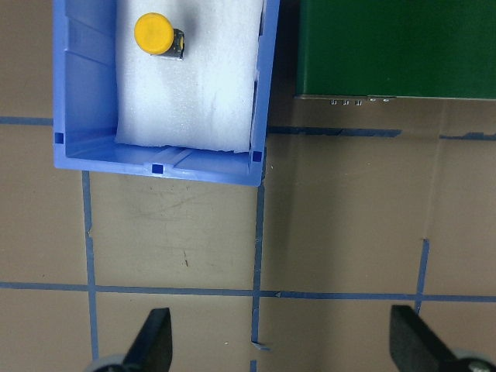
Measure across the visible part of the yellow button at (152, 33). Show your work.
Physical span ≈ 5.2 cm
Opposite edges: (134, 31), (183, 37)
Span in the image = sqrt((183 - 134)^2 + (37 - 31)^2) = 49 px
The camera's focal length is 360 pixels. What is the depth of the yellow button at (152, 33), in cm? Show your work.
Depth = focal length * physical span / span in the image = 360 * 5.2 / 49 = 38.2 cm
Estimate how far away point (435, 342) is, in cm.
11.5
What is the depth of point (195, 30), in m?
0.416
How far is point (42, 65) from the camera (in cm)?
45.1
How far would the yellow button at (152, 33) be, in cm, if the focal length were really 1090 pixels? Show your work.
Depth = focal length * physical span / span in the image = 1090 * 5.2 / 49 = 115.7 cm
